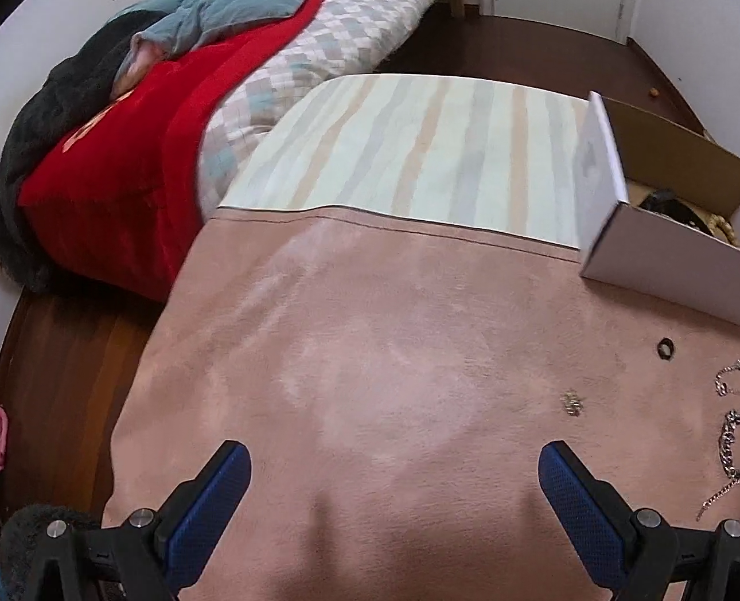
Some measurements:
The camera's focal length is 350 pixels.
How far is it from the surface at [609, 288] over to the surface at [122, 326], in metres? 1.077
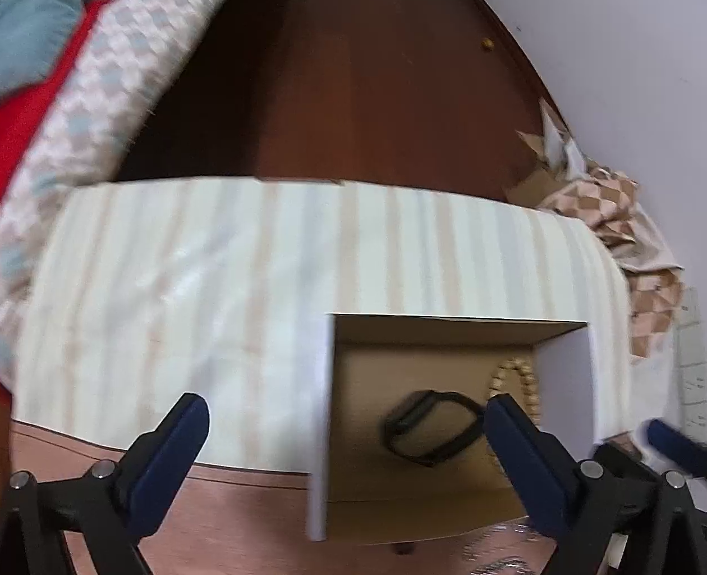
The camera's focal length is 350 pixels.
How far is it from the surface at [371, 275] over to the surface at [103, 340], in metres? 0.221
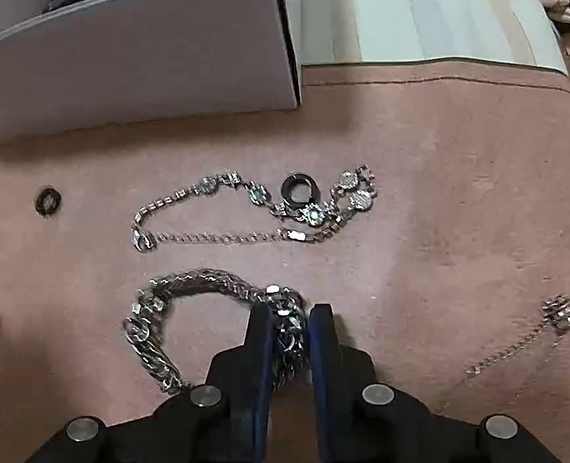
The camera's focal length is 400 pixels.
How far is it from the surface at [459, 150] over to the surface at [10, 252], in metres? 0.202
